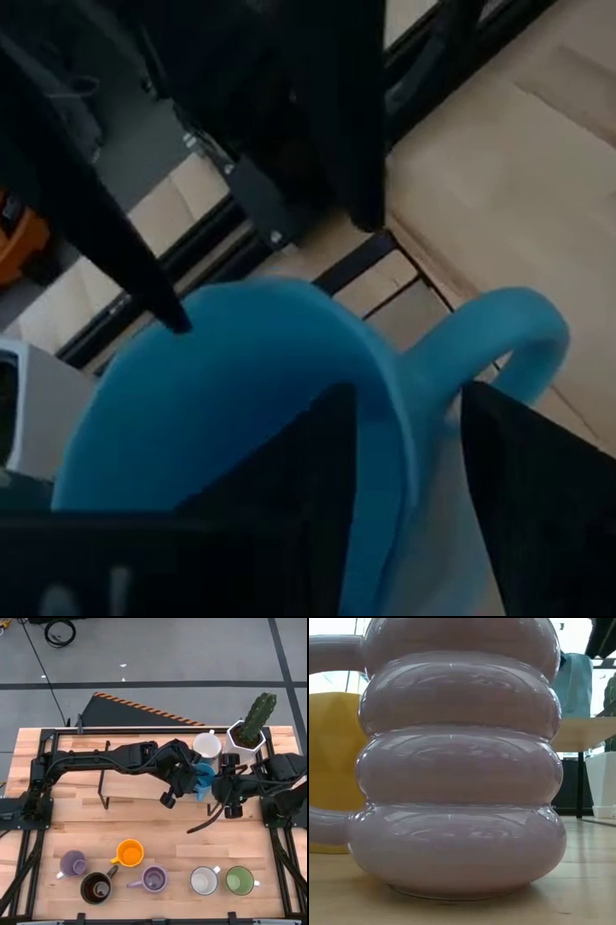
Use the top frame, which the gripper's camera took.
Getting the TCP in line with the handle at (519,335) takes 0.021 m right and 0.012 m up.
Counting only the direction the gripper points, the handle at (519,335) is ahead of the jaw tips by 0.010 m.
